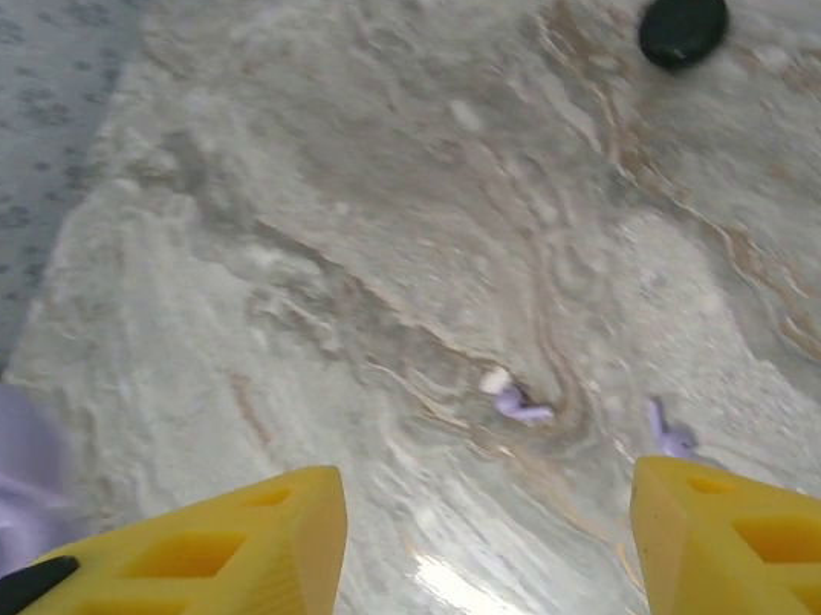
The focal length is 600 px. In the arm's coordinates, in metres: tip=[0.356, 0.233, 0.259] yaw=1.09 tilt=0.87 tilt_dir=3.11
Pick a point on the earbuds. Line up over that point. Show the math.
Earbuds: at (519, 403)
Where the gripper would land: (706, 464)
Gap right in the image ≈ -0.095 m
Gap up in the image ≈ 0.035 m
Image right, in the arm's axes = (cos(yaw), sin(yaw)) = (cos(1.09), sin(1.09)) = (0.462, 0.887)
Image up, in the arm's axes = (-sin(yaw), cos(yaw)) = (-0.887, 0.462)
Move = gap right × image right + gap up × image up = -0.095 × (0.462, 0.887) + 0.035 × (-0.887, 0.462) = (-0.075, -0.068) m
Target = tip + move = (0.356, 0.233) + (-0.075, -0.068) = (0.281, 0.165) m
Distance to move = √((-0.075)² + (-0.068)²) = 0.101 m
Lined up to begin with (within 0.02 m)? 0.101 ≥ 0.02, so no
